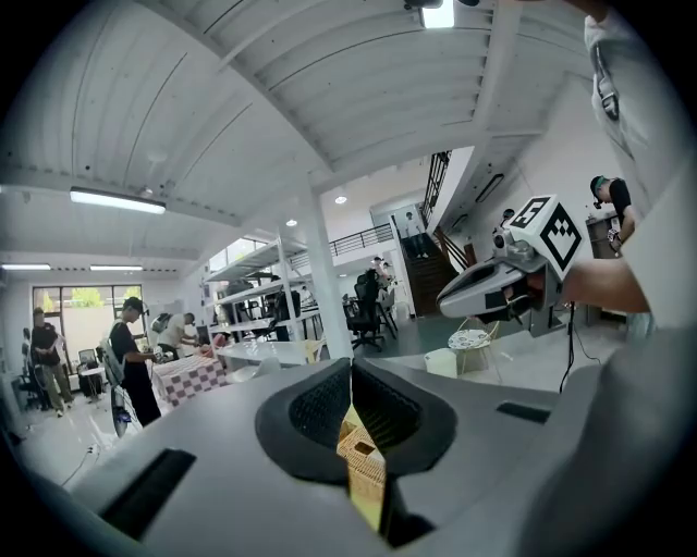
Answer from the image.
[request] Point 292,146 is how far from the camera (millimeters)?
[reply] 1528
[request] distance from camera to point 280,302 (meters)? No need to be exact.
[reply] 1.56
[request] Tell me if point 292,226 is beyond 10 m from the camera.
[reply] no
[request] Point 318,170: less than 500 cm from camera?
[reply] yes
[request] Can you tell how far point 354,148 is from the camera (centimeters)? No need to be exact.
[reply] 178
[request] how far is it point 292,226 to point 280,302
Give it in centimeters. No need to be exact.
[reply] 674
